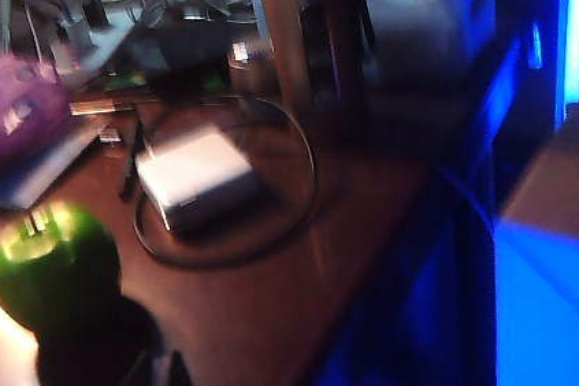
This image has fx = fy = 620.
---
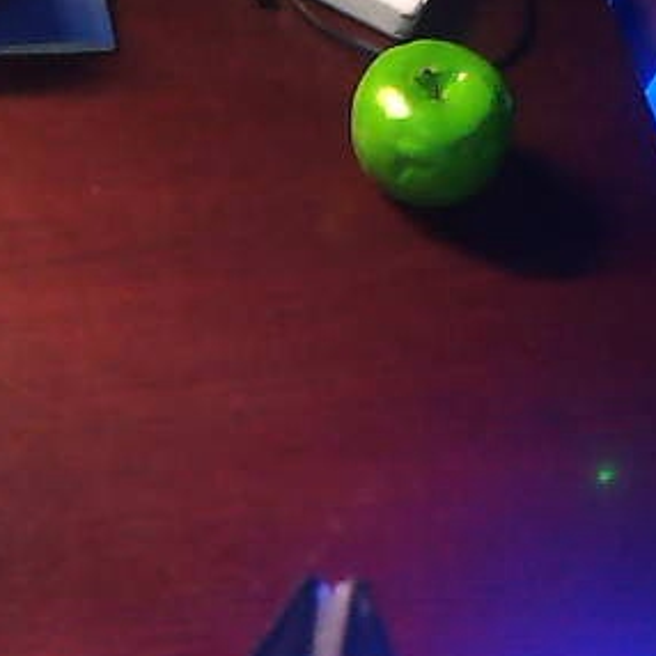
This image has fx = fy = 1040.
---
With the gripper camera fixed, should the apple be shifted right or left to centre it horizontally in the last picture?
left
